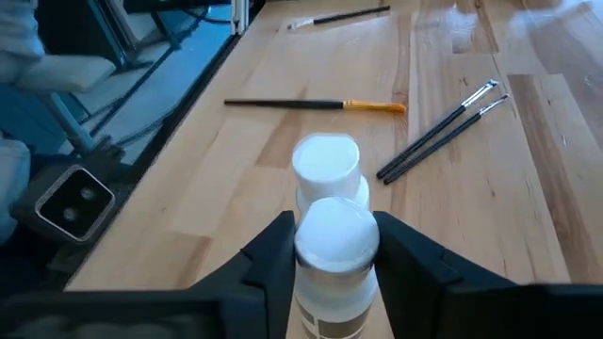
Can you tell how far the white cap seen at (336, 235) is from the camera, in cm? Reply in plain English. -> About 9.4 cm.
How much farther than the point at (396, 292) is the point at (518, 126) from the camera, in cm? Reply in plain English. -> My estimate is 16.2 cm.
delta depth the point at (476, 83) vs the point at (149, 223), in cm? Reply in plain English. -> Around 4.6 cm deeper.
